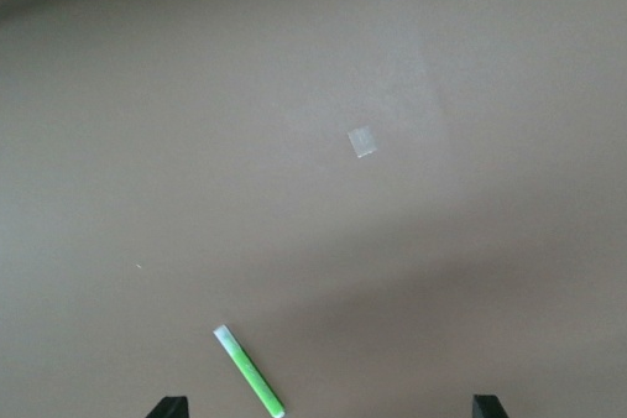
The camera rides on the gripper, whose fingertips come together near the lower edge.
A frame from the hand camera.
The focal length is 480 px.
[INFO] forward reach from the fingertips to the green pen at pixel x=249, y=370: 394 millimeters.
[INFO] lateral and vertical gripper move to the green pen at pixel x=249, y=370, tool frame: 125 millimeters to the left, 147 millimeters down.
